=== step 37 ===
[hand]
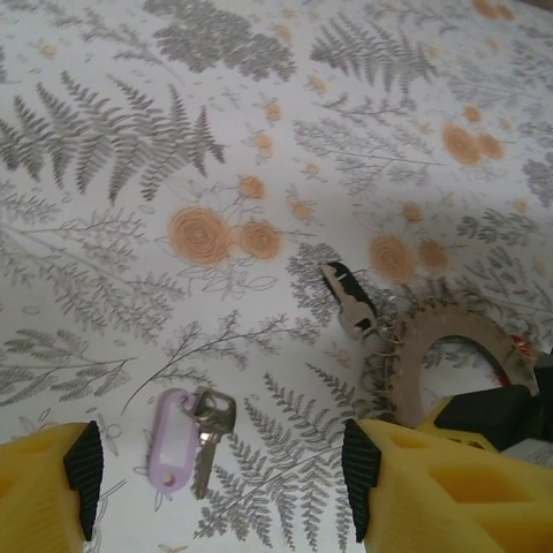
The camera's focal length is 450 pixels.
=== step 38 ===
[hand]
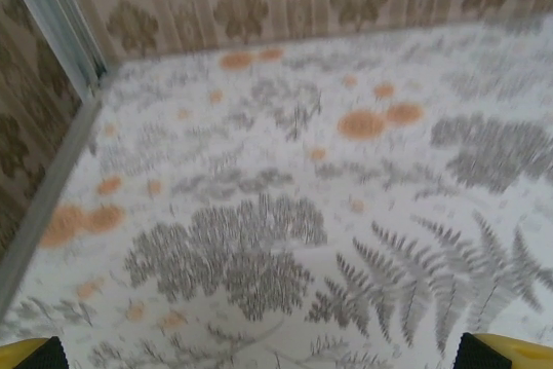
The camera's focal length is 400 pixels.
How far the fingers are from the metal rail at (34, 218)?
Around 375 millimeters

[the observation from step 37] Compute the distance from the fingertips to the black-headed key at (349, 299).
Around 222 millimeters

